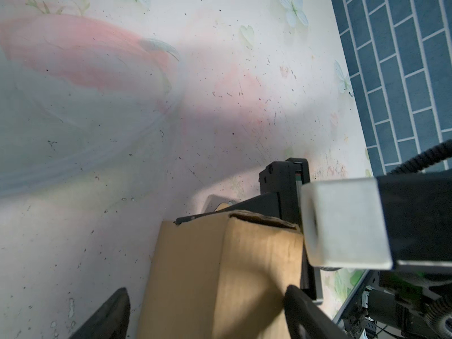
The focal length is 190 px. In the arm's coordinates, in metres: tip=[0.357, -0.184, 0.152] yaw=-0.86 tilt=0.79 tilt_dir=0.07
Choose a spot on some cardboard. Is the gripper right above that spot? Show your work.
Cardboard: at (213, 298)
Going straight down, the gripper lands at: (137, 249)
Error right in the image ≈ 0.009 m
Error up in the image ≈ -0.005 m
Image right, in the arm's axes = (cos(yaw), sin(yaw)) = (cos(-0.86), sin(-0.86)) = (0.652, -0.758)
Image up, in the arm's axes = (-sin(yaw), cos(yaw)) = (0.758, 0.652)
Move = error right · image right + error up · image up = 0.009 · (0.652, -0.758) + (-0.005) · (0.758, 0.652) = (0.002, -0.010) m
Goal = tip + move = (0.357, -0.184) + (0.002, -0.010) = (0.359, -0.194) m
Distance to move = √(0.002² + (-0.010)²) = 0.010 m
Lined up (within 0.02 m)? 0.010 < 0.02, so yes
